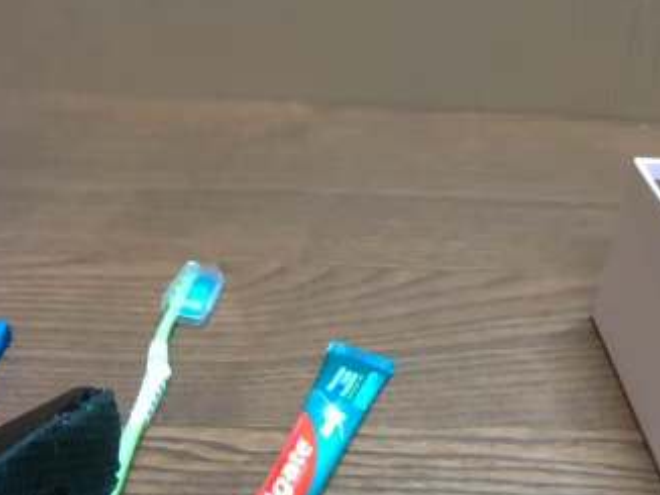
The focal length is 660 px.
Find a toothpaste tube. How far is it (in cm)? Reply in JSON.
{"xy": [356, 372], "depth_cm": 31.5}
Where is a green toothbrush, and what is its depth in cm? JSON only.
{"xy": [190, 298], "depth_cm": 35.2}
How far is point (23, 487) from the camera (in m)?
0.074
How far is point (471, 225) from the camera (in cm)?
45.2
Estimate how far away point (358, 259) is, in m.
0.408
